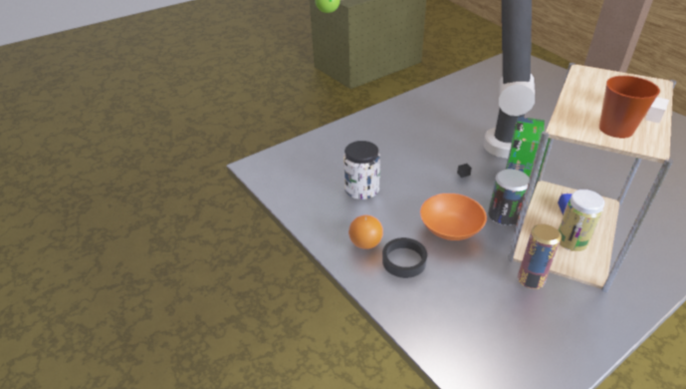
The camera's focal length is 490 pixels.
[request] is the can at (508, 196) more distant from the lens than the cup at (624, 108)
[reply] Yes.
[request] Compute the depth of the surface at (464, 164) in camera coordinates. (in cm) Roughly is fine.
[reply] 125
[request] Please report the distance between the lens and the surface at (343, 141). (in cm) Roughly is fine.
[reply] 140
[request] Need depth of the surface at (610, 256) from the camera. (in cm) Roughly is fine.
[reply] 102
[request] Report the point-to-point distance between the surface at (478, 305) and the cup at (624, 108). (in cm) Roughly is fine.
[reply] 43
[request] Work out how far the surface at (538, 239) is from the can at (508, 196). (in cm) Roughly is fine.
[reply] 18
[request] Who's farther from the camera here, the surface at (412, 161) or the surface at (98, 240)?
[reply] surface at (98, 240)
